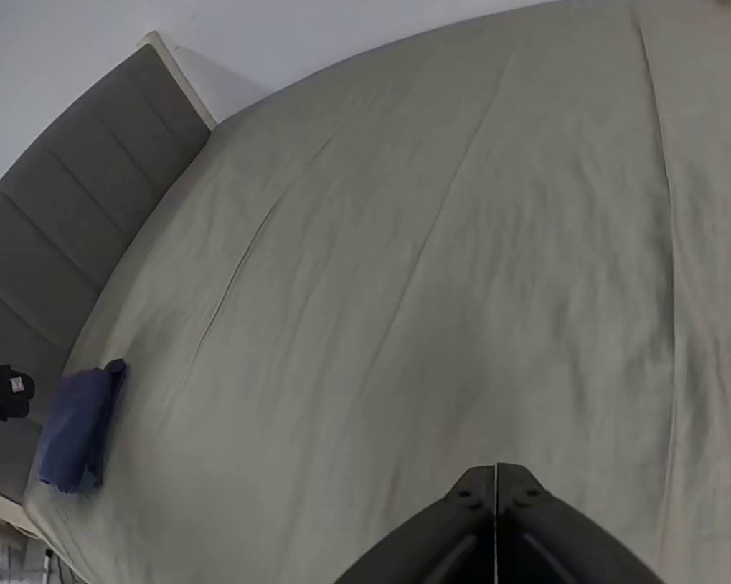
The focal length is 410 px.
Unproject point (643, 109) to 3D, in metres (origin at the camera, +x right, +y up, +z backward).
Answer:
(0.302, 0.219, -0.358)

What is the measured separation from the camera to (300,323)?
400 millimetres

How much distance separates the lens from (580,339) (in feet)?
0.818

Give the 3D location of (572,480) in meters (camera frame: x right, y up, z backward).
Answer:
(0.115, -0.113, -0.201)

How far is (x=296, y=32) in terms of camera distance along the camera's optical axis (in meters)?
0.975

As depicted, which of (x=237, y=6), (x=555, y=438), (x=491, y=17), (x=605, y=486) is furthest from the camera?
(x=237, y=6)

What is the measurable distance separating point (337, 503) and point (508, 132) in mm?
420

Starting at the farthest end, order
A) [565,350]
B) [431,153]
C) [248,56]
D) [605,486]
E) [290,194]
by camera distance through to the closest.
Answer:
[248,56]
[290,194]
[431,153]
[565,350]
[605,486]

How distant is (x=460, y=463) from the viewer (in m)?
0.244

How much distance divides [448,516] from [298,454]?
25.5 cm

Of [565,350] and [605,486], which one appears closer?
[605,486]

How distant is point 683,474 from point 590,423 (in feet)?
0.220

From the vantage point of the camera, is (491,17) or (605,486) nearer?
(605,486)

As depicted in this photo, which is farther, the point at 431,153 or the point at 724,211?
the point at 431,153

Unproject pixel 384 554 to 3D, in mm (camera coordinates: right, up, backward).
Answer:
(0, -51, -70)

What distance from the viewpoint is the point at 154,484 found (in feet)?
1.271

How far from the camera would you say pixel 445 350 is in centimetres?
30.0

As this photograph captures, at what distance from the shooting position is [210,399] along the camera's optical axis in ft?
1.340

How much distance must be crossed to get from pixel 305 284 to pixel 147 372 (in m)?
0.274

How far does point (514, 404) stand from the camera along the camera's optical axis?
24.8 cm

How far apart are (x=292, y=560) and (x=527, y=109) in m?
0.532

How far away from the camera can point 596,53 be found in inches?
19.07

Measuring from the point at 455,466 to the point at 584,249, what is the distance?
19.6 cm
